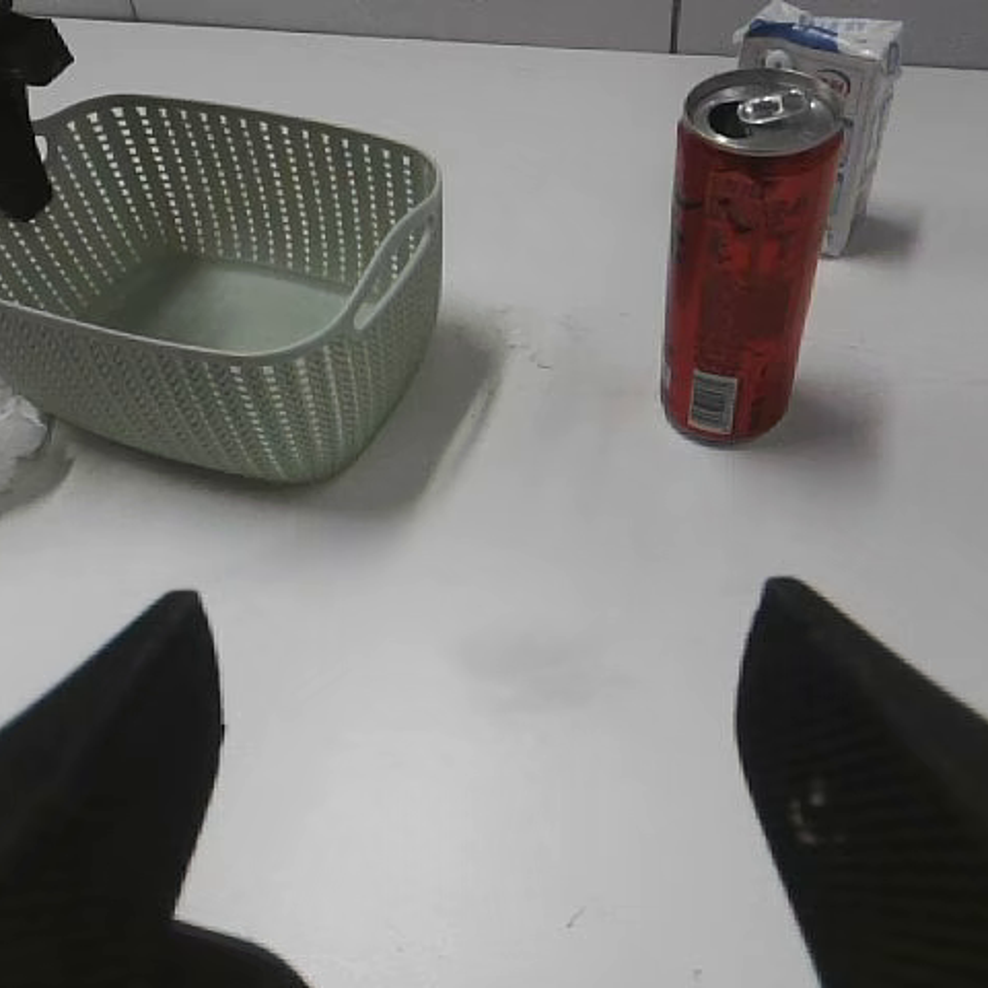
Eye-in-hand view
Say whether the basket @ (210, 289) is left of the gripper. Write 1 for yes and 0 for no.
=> 1
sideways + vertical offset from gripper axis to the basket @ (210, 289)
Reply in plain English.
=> It's 13.2 centimetres left and 6.4 centimetres down in the gripper's frame.
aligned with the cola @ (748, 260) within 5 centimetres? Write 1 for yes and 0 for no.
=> 0
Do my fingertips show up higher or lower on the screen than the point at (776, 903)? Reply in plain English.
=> In the image, the fingertips appear higher than the point at (776, 903).
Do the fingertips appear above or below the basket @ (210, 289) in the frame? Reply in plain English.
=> In the frame, the fingertips are below the basket @ (210, 289).
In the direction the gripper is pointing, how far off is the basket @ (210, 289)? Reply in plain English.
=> I'd say 41.4 centimetres.
